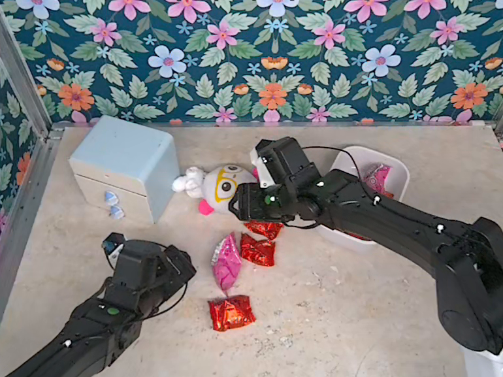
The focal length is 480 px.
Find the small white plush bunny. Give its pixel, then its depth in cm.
(190, 181), 105.7 cm
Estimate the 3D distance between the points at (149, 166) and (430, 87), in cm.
71.6
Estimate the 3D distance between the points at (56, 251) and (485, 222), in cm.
81.7
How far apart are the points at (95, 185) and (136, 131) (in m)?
0.14
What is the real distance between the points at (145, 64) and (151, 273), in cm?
58.8
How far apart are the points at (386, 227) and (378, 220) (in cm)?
1.5
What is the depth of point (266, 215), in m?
0.84
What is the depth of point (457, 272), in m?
0.51
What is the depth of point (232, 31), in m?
1.06
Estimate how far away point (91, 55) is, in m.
1.10
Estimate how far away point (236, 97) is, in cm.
120.0
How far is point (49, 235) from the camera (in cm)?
102.7
